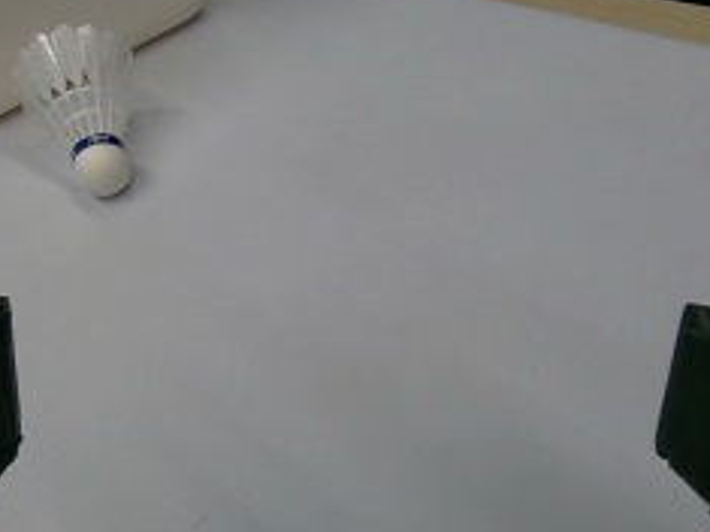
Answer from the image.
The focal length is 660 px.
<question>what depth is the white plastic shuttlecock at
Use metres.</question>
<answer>0.311 metres</answer>
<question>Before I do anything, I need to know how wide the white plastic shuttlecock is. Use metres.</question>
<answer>0.050 metres</answer>
